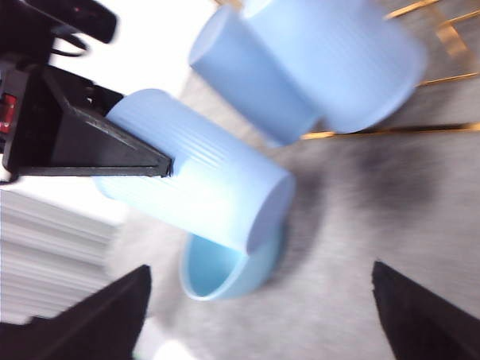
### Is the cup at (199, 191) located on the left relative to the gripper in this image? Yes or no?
yes

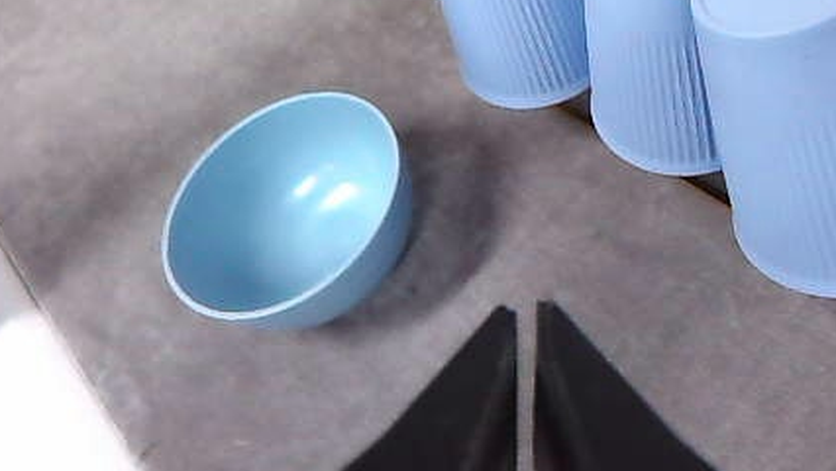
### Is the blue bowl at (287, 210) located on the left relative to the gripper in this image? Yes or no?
yes

